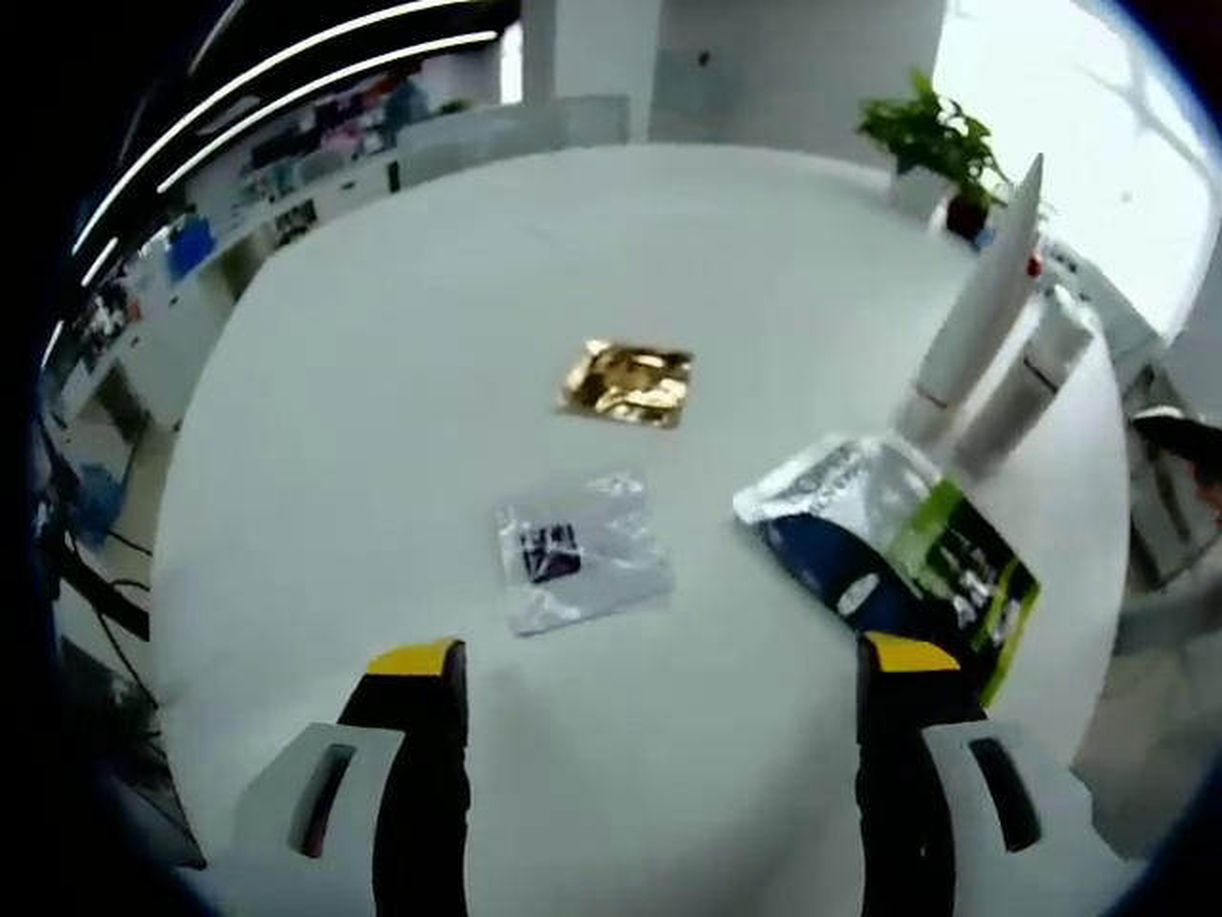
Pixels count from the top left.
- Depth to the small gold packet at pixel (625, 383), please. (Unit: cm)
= 21.8
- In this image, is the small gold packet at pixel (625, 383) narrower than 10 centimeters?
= yes
